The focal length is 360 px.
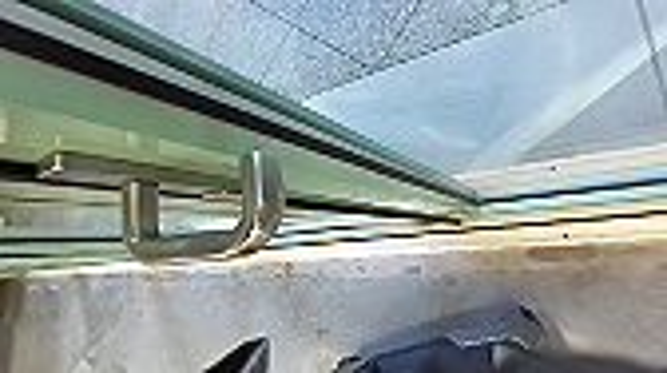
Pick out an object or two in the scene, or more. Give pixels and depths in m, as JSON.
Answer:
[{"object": "bent metal handle", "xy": [200, 248], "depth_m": 0.196}, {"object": "floor", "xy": [323, 307], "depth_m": 1.377}]

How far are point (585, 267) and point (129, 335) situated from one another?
7.414 ft

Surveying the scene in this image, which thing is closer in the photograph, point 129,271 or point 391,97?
point 391,97

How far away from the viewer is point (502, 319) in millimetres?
906

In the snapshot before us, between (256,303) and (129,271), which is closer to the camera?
(256,303)

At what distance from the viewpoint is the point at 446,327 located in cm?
112.1

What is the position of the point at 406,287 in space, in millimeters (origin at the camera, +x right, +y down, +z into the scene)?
(249, 341, 1205)

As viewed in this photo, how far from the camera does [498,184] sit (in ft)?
2.68

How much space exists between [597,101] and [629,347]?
61.7cm

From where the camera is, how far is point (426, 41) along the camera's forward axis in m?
1.11

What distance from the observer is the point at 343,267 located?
1.35m

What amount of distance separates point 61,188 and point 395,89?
40.78 inches

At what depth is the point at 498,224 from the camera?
3.389 feet

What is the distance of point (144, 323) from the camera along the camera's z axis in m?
2.00

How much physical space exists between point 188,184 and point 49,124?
0.10m

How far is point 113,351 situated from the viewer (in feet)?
7.03

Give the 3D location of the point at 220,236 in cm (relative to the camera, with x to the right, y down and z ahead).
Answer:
(-6.2, 2.8, 19.9)
